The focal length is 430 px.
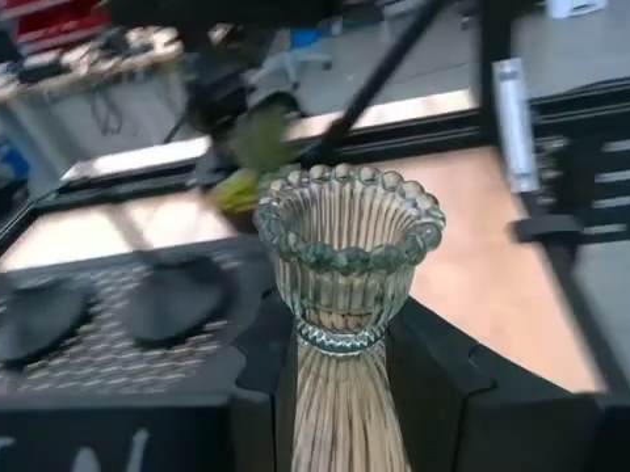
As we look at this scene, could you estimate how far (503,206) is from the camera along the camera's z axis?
1.518ft

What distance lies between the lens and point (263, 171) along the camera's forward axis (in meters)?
0.48

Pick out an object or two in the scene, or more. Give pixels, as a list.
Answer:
- clear greenish ribbed cup [348,268]

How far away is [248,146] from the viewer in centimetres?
47.4

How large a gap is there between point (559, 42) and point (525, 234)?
315.5 centimetres

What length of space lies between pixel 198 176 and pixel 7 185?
2.98 meters

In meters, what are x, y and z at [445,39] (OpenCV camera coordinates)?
(1.038, -1.564, 3.413)

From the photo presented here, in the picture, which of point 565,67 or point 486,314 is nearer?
point 486,314

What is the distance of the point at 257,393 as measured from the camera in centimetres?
5.8

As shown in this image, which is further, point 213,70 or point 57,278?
point 213,70

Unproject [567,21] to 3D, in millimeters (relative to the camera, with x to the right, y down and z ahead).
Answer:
(1847, -1571, 3143)

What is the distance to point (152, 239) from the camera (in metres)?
0.57

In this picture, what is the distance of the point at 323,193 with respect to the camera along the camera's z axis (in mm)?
108

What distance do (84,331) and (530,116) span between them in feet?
1.82

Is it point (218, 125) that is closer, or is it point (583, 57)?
point (218, 125)

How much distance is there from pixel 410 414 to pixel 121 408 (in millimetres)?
64

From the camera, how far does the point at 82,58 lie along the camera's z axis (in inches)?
78.96

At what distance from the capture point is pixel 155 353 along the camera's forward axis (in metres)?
0.23
